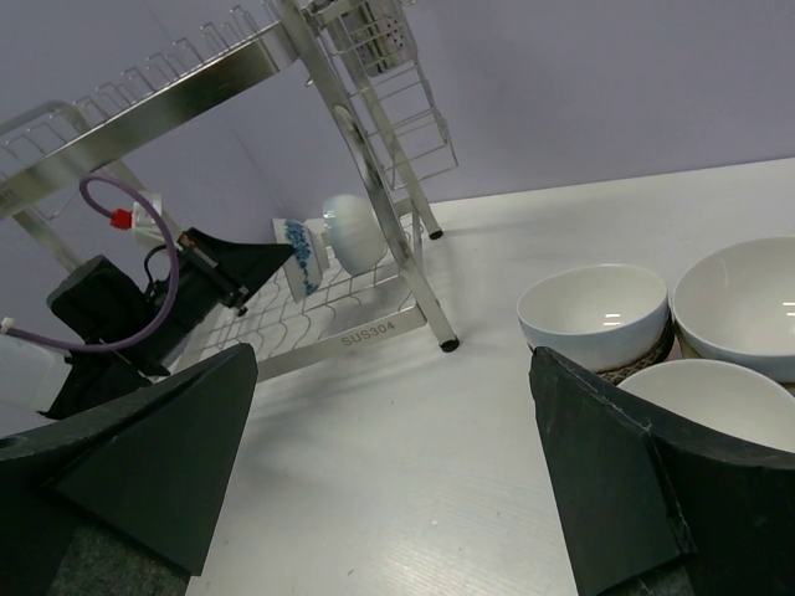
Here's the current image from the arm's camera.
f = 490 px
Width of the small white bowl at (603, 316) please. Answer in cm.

I'd put it at 10.5 cm.

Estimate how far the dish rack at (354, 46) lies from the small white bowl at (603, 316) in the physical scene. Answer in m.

Estimated: 0.407 m.

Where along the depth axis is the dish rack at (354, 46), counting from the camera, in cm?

56.0 cm.

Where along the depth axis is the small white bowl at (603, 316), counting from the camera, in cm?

42.0 cm, roughly.

